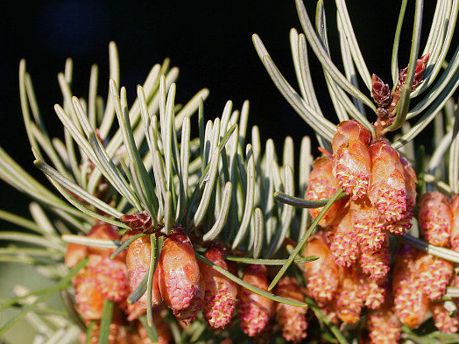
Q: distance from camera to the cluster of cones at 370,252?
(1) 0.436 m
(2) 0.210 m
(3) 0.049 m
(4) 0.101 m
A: 4
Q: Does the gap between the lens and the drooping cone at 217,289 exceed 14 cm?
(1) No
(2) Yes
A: 1
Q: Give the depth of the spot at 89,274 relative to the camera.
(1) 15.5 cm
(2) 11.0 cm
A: 2
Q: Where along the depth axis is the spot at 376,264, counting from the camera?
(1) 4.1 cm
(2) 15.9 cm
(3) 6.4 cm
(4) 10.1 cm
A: 4
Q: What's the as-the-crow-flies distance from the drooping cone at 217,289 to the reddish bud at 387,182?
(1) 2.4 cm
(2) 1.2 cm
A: 1
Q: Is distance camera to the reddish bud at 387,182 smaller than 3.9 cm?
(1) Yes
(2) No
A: 2
